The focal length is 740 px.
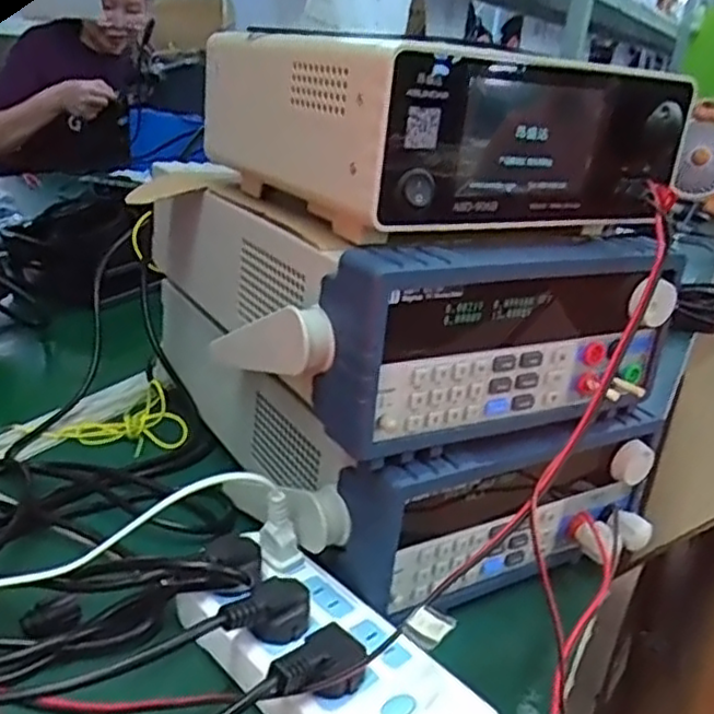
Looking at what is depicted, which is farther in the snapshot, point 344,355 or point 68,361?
point 68,361

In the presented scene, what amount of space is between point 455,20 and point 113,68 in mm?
970

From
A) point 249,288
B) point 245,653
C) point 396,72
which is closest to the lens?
point 396,72

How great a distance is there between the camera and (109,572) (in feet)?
1.21

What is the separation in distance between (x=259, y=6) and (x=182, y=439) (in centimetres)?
103.7

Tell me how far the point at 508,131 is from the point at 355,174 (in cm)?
8.2

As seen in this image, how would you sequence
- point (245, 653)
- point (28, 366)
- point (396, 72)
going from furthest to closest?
point (28, 366) → point (245, 653) → point (396, 72)

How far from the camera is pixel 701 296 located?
102.8 cm

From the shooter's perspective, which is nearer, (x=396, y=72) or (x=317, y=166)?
(x=396, y=72)

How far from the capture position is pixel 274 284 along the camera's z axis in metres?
0.44

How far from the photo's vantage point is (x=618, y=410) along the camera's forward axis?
0.46 m

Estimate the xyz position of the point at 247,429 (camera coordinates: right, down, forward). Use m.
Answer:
(-0.078, 0.052, 0.526)

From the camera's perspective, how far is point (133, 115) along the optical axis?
1.47 m

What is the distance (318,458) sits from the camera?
44.2cm

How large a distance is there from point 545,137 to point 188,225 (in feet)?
0.91

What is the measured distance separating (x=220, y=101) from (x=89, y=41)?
1.49m

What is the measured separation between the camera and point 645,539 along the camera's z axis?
0.48 m

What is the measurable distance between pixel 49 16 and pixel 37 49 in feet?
0.28

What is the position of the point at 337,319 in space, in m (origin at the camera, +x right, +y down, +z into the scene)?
(-0.010, -0.018, 0.364)

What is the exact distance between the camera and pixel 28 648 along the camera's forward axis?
14.56 inches

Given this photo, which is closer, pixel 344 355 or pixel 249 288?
pixel 344 355

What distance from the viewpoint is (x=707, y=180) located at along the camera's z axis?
1.70 meters

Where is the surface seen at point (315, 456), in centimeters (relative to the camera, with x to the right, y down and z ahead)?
(-2.5, 6.0, 44.7)
